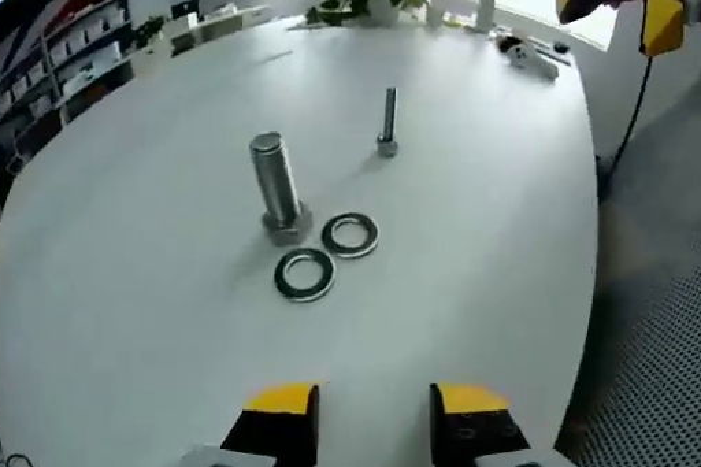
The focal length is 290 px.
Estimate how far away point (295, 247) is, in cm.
17.5
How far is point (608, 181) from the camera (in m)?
0.251
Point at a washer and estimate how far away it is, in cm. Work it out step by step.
Position in the image: (341, 251)
Edges: (322, 235), (378, 235)
Size in pixels = 378 - 322 = 56 px
Real size ≈ 3.5 cm
Depth = focal length × real size / size in pixels = 290 × 3.5 / 56 = 18.1 cm
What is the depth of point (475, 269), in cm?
16.9
